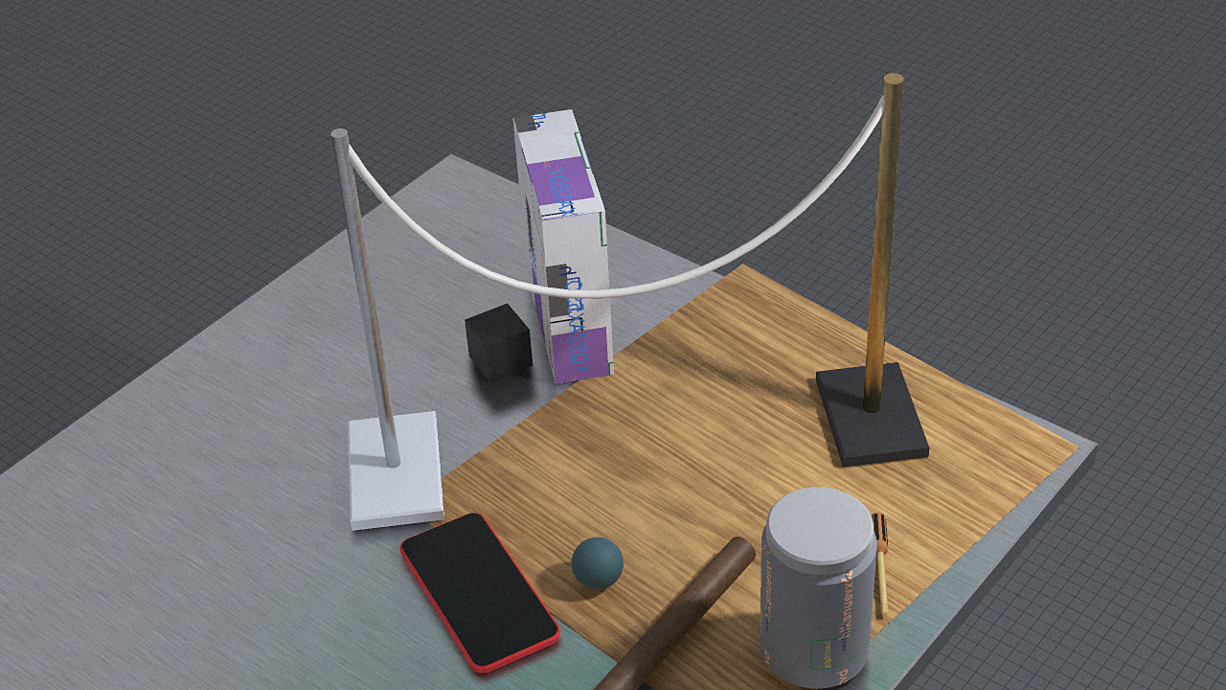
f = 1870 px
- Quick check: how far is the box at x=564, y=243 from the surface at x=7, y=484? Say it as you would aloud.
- fifty-four centimetres
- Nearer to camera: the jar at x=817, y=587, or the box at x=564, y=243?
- the jar
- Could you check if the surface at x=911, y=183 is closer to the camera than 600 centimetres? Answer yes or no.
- yes
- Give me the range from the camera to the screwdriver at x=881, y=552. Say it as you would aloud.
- one hundred fifty-four centimetres
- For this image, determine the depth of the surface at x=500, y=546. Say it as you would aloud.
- one hundred fifty-six centimetres
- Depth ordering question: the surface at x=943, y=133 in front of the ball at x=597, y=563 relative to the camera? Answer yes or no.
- no
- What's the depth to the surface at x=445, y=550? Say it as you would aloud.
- one hundred fifty-six centimetres
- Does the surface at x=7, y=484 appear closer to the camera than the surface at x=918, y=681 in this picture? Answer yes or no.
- yes
